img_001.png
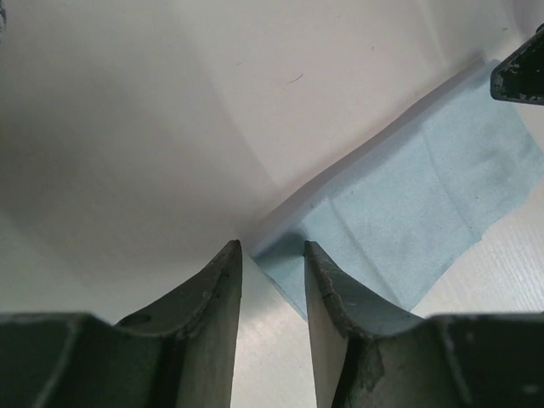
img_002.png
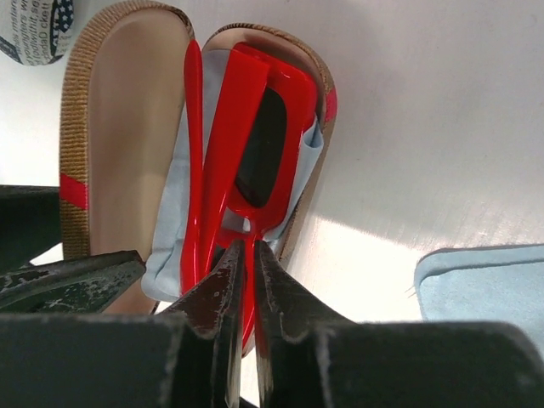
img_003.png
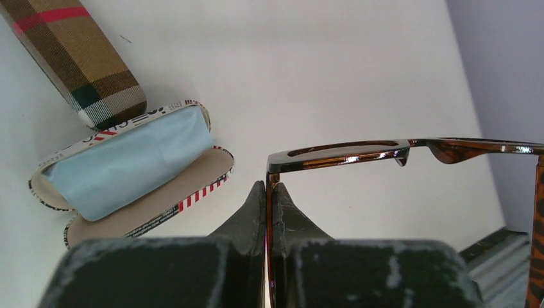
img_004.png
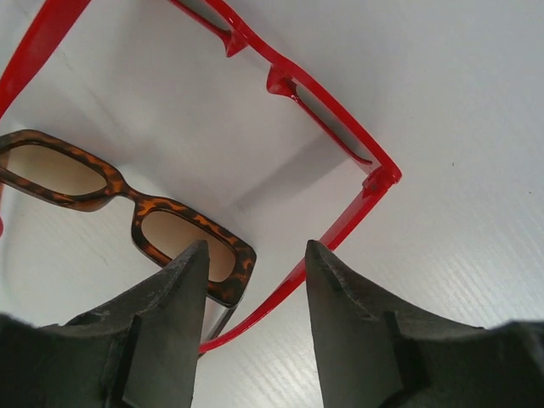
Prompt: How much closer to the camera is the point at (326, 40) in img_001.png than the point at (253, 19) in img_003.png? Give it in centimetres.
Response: 22.0

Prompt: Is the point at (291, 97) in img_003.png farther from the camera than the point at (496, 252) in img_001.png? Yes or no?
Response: yes

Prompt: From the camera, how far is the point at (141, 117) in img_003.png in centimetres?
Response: 24.8

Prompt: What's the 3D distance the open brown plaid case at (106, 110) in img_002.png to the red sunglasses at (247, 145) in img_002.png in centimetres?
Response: 4.9

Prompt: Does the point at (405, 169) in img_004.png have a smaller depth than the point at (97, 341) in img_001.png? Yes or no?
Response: no

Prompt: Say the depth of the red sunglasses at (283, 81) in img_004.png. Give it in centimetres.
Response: 17.2

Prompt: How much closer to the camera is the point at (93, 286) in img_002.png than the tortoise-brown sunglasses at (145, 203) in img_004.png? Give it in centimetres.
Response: 6.6

